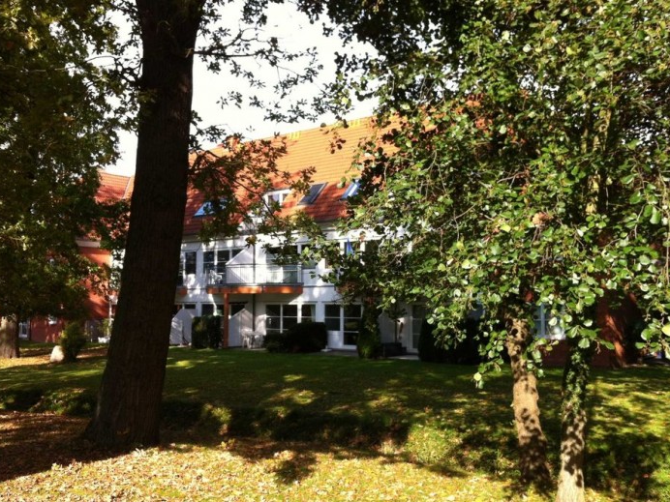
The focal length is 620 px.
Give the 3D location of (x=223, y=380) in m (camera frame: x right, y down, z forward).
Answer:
(-2.93, 3.40, 16.14)

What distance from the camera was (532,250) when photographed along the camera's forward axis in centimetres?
392

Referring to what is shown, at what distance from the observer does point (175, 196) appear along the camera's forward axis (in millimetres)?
9007

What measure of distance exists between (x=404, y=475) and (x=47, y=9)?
798 centimetres

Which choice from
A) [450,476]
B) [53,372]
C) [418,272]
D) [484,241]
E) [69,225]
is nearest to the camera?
[484,241]

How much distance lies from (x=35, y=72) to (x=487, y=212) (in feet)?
22.4

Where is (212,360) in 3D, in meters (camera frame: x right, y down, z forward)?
(-4.36, 3.89, 21.90)

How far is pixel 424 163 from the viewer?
5.26 meters

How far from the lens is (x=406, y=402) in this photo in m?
12.2

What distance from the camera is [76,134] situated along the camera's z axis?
981 cm

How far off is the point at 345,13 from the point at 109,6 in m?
3.47

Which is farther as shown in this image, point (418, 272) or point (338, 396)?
point (338, 396)

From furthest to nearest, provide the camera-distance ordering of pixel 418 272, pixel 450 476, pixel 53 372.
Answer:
1. pixel 53 372
2. pixel 450 476
3. pixel 418 272

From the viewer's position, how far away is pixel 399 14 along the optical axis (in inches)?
327

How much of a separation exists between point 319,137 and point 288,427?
21954 millimetres

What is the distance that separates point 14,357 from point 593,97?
25178 mm

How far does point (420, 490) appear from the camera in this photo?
25.0ft

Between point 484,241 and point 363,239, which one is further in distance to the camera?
point 363,239

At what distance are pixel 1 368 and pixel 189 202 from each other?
50.9 ft

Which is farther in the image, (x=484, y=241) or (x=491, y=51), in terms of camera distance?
(x=491, y=51)

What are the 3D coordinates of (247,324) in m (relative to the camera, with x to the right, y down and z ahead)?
(-4.16, 3.49, 29.23)

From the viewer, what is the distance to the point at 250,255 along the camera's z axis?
2937 cm

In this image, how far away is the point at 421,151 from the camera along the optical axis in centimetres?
535
